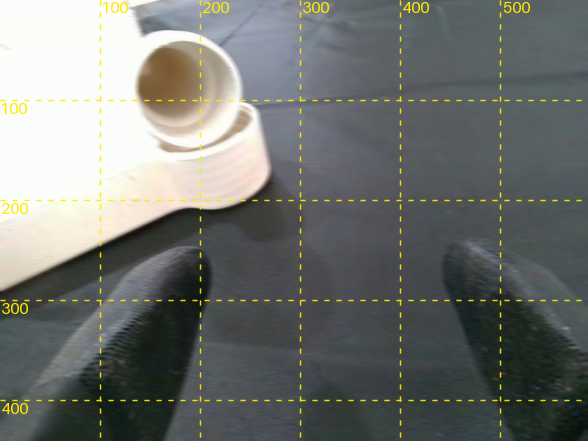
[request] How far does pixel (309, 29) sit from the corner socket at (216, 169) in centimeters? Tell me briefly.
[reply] Best guess: 35 centimetres.
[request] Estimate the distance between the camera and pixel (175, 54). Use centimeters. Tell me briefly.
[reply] About 21 centimetres from the camera.
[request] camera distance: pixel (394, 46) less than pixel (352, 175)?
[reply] no
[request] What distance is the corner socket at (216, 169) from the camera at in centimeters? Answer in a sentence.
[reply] That's 22 centimetres.
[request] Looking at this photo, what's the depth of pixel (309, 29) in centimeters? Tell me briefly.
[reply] Estimated at 49 centimetres.
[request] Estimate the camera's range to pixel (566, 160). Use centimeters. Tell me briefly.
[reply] About 22 centimetres from the camera.
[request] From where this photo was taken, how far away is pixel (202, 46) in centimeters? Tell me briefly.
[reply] Roughly 20 centimetres.
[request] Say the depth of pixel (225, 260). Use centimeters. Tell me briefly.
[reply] About 22 centimetres.
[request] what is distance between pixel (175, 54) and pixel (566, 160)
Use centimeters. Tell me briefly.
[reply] Just about 24 centimetres.
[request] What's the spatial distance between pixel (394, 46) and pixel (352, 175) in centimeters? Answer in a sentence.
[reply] I get 22 centimetres.
